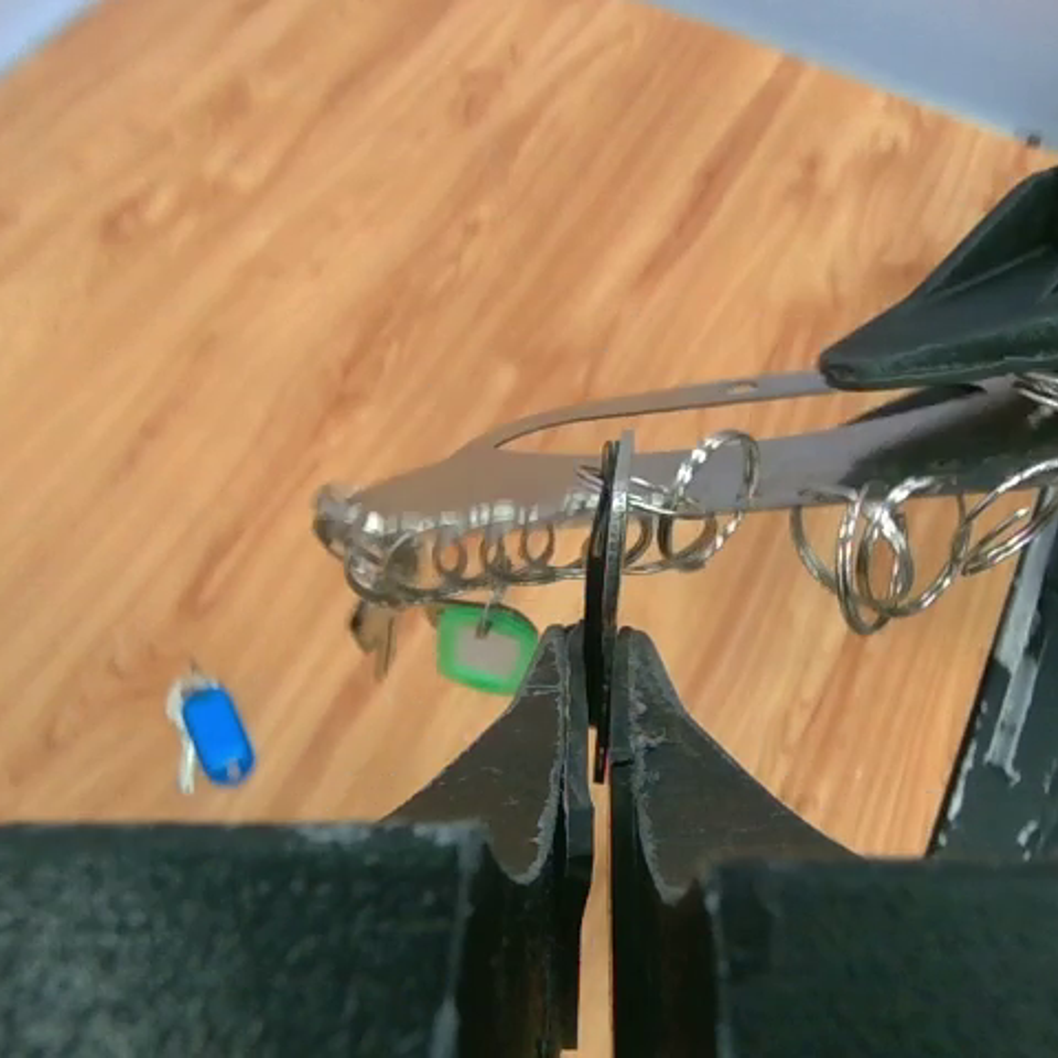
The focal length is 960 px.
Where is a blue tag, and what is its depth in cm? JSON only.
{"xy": [210, 717], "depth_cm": 42.8}
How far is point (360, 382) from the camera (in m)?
0.53
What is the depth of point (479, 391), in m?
0.53
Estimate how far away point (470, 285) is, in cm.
56.5
